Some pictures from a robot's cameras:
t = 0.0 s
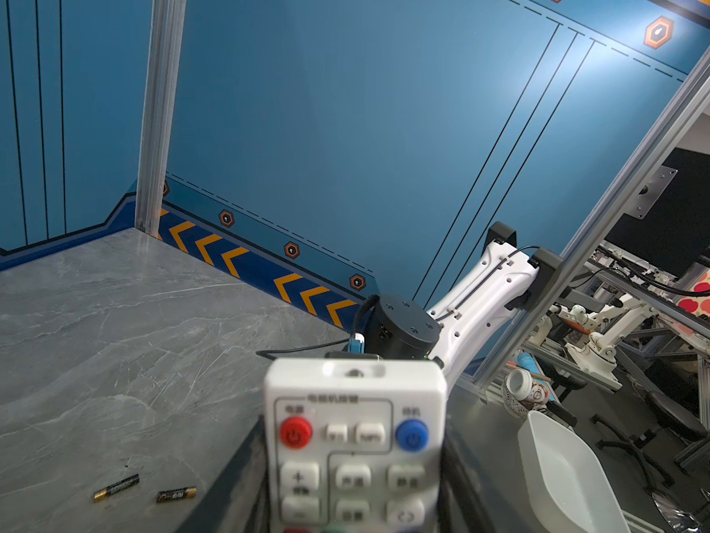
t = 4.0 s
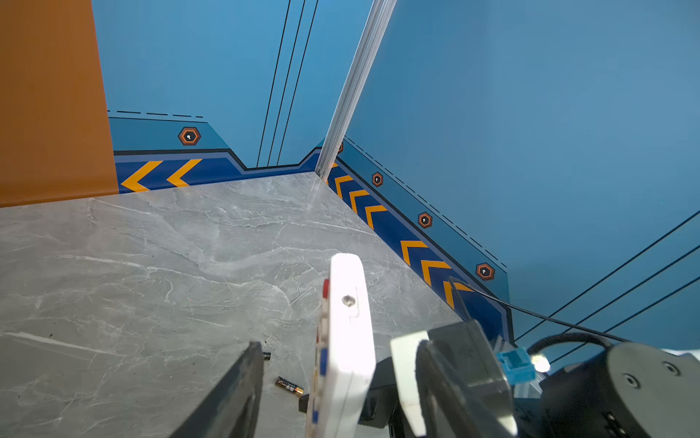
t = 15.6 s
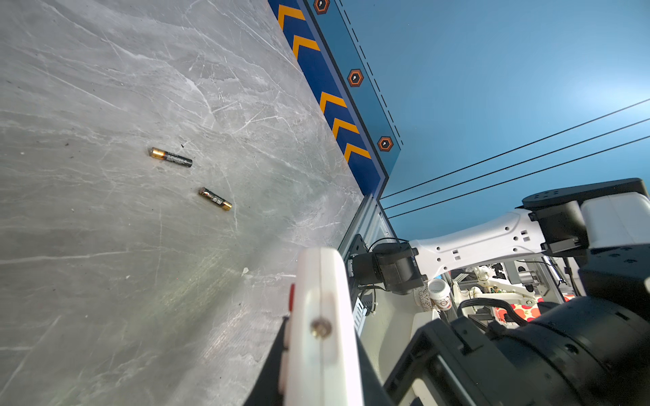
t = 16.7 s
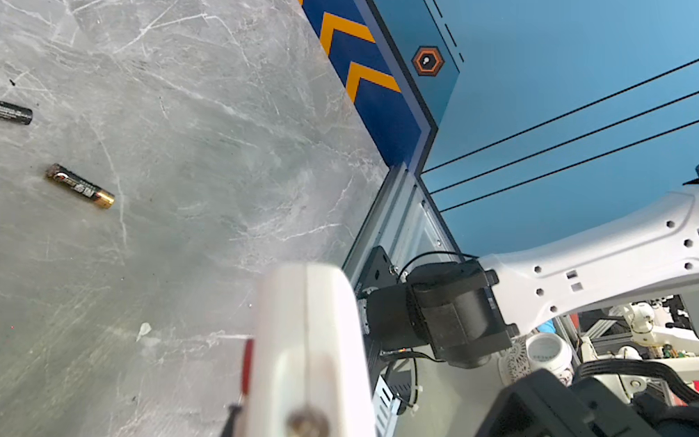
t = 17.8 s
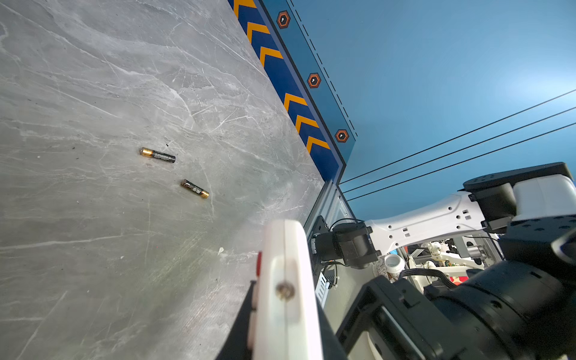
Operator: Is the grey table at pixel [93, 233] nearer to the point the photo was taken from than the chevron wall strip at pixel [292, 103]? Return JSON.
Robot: {"estimate": true}
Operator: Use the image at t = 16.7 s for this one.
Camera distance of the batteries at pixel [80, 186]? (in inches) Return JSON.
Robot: {"estimate_in": 11.3}
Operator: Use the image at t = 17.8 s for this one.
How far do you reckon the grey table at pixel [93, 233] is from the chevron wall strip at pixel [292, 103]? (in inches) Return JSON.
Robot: {"estimate_in": 25.3}
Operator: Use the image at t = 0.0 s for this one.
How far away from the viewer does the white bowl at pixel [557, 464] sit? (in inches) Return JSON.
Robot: {"estimate_in": 26.9}
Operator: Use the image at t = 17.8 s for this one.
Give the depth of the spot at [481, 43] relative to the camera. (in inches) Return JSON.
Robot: {"estimate_in": 18.9}
